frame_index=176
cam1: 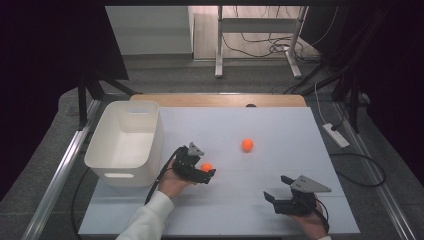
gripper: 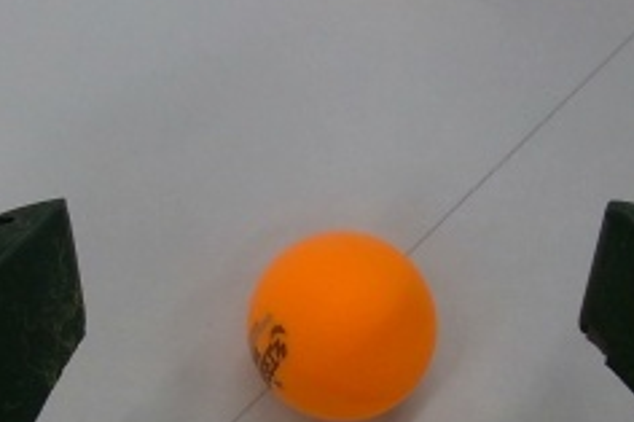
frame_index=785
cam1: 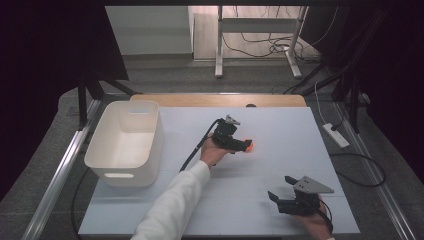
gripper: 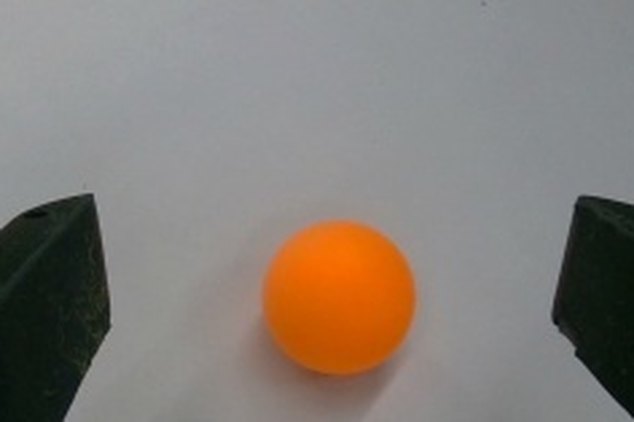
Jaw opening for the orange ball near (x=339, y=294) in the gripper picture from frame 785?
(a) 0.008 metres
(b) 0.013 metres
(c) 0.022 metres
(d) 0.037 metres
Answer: d
